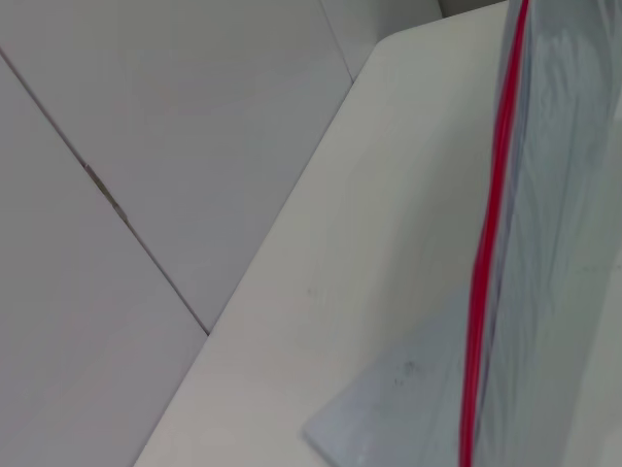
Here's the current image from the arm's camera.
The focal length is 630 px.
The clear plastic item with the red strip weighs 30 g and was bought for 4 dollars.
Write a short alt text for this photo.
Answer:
Clear plastic with a red strip on a white surface
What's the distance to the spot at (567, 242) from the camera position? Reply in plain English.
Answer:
The spot at (567, 242) lies at roughly 40.1 centimeters from the camera.
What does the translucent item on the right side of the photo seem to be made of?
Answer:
It seems to be made of thin, flexible plastic.
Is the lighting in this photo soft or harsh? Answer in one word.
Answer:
Soft
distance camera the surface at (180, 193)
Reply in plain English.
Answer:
The range from the camera to the surface at (180, 193) is 48.6 centimeters.
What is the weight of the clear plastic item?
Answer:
30 g
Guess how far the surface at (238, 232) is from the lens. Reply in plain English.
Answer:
Seen from the camera, the surface at (238, 232) lies at a depth of 54.8 centimeters.
